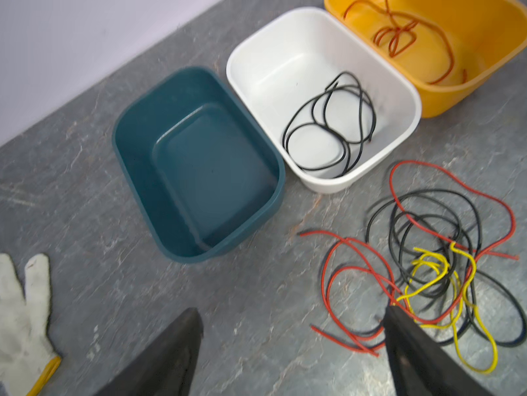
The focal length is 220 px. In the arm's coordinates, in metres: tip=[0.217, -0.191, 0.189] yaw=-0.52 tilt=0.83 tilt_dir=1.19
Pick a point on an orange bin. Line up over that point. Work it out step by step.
Orange bin: pixel (488, 29)
Where the gripper would land: (309, 297)
Gap right in the picture ≈ 0.255 m
Gap up in the picture ≈ 0.308 m
Picture right, in the arm's axes = (cos(yaw), sin(yaw)) = (cos(-0.52), sin(-0.52)) = (0.868, -0.497)
Picture up, in the arm's axes = (-sin(yaw), cos(yaw)) = (0.497, 0.868)
Move = gap right · picture right + gap up · picture up = 0.255 · (0.868, -0.497) + 0.308 · (0.497, 0.868) = (0.374, 0.141) m
Target = tip + move = (0.217, -0.191) + (0.374, 0.141) = (0.591, -0.050) m
Length of the move = √(0.374² + 0.141²) = 0.400 m
Lined up already (within 0.02 m)? 0.400 ≥ 0.02, so no
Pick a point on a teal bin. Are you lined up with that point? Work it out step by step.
Teal bin: pixel (201, 161)
Where the gripper would land: (309, 297)
Gap right in the picture ≈ -0.157 m
Gap up in the picture ≈ 0.179 m
Picture right, in the arm's axes = (cos(yaw), sin(yaw)) = (cos(-0.52), sin(-0.52)) = (0.868, -0.497)
Picture up, in the arm's axes = (-sin(yaw), cos(yaw)) = (0.497, 0.868)
Move = gap right · picture right + gap up · picture up = -0.157 · (0.868, -0.497) + 0.179 · (0.497, 0.868) = (-0.047, 0.233) m
Target = tip + move = (0.217, -0.191) + (-0.047, 0.233) = (0.170, 0.042) m
Length of the move = √((-0.047)² + 0.233²) = 0.238 m
Lined up (within 0.02 m)? 0.238 ≥ 0.02, so no
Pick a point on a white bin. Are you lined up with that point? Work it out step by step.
White bin: pixel (282, 66)
Where the gripper would land: (309, 297)
Gap right in the picture ≈ -0.030 m
Gap up in the picture ≈ 0.326 m
Picture right, in the arm's axes = (cos(yaw), sin(yaw)) = (cos(-0.52), sin(-0.52)) = (0.868, -0.497)
Picture up, in the arm's axes = (-sin(yaw), cos(yaw)) = (0.497, 0.868)
Move = gap right · picture right + gap up · picture up = -0.030 · (0.868, -0.497) + 0.326 · (0.497, 0.868) = (0.136, 0.298) m
Target = tip + move = (0.217, -0.191) + (0.136, 0.298) = (0.353, 0.107) m
Length of the move = √(0.136² + 0.298²) = 0.328 m
Lined up (within 0.02 m)? 0.328 ≥ 0.02, so no
